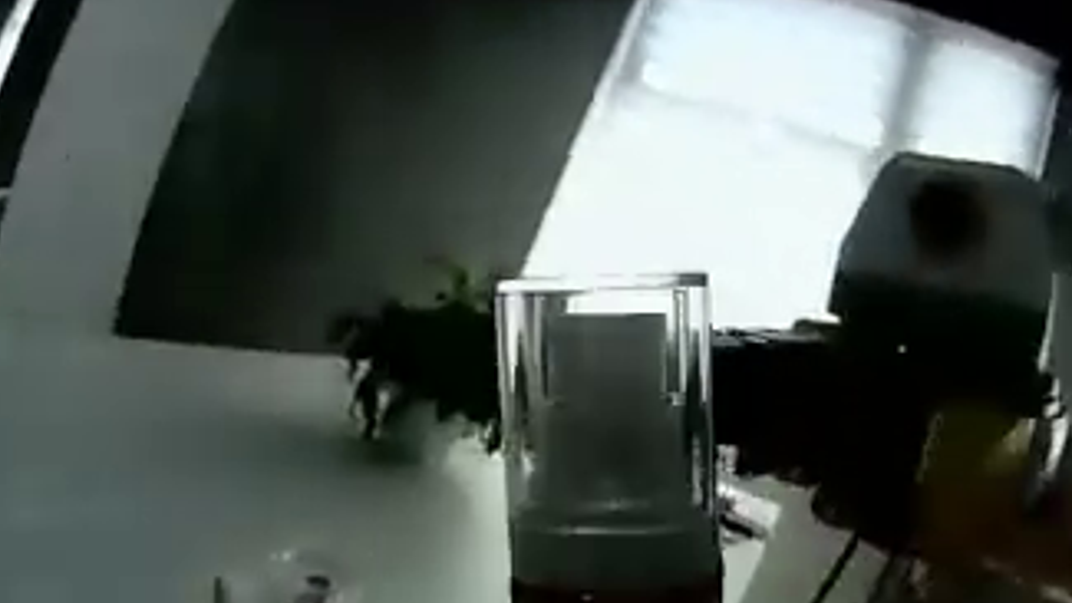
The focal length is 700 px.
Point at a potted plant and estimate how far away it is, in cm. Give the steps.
Position in the image: (420, 364)
Opposite edges: (411, 303), (420, 454)
Apparent span = √((420 - 411)² + (454 - 303)²) = 151 px
Real span ≈ 25.5 cm
Distance from the camera = focal length · real span / apparent span = 700 · 25.5 / 151 = 118.2 cm
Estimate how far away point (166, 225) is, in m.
3.140
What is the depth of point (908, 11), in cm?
240.6
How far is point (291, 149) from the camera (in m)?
3.028
